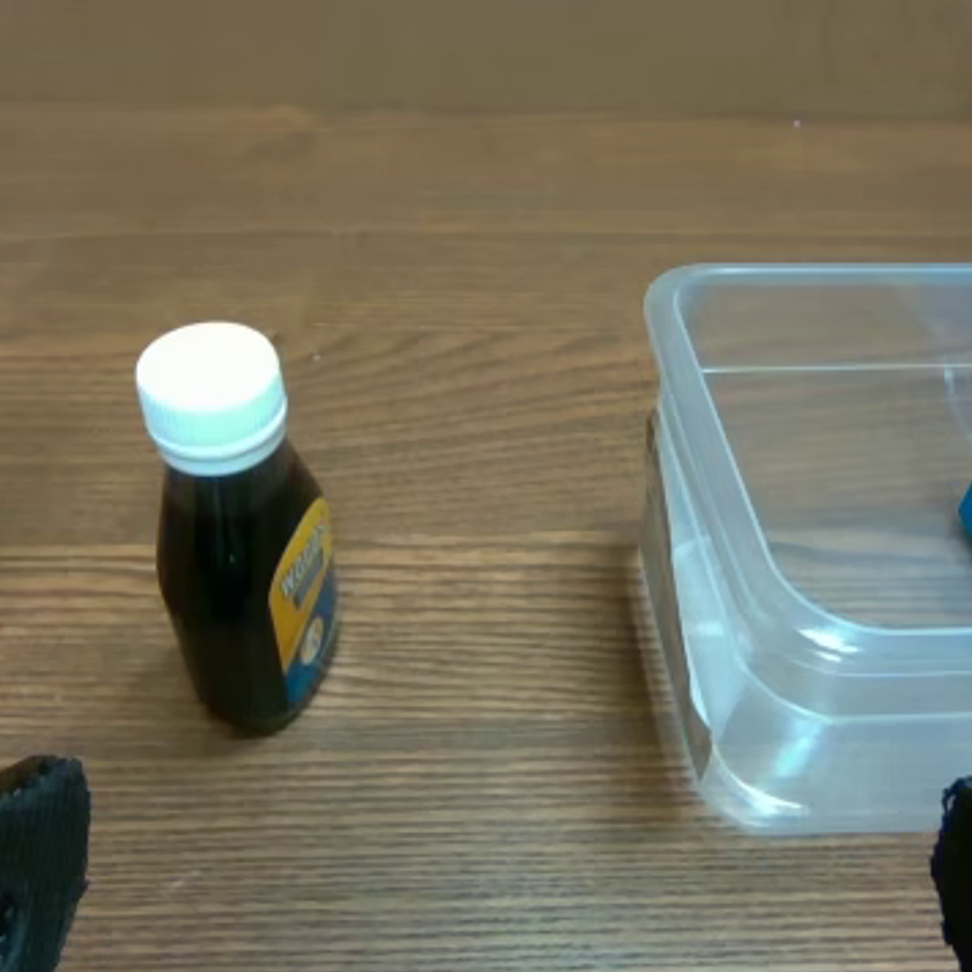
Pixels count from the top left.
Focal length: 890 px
Is the container near (869, 680) rightward of where the gripper currently is?
=> Yep
Where is the white cap near (206, 368) left-right relative to the gripper fingers, and how far? (Unit: centimeters)
=> Left by 6.2 centimetres
What's the distance from my viewpoint to the container near (869, 680)? (Unit: centimeters)
=> 17.6 centimetres
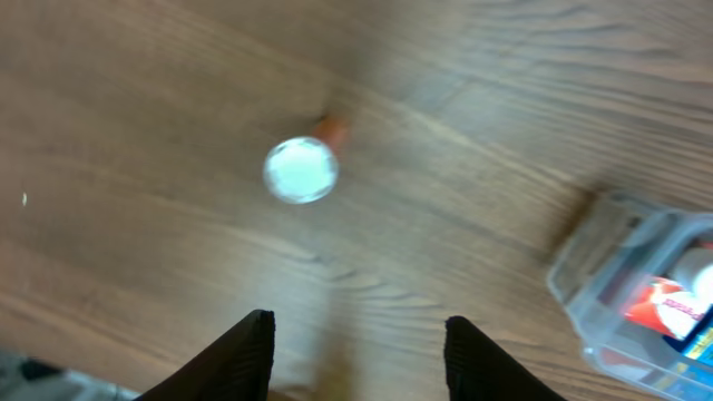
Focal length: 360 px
Is the white cap near (301, 162) rightward of where the gripper currently is?
=> Nope
Where is the container near (630, 241) left-right relative to the gripper fingers, and how far? (Unit: centimeters)
=> Right by 19.8 centimetres
What's the distance from my viewpoint to the container near (630, 241)? (Unit: centimeters)
=> 25.9 centimetres
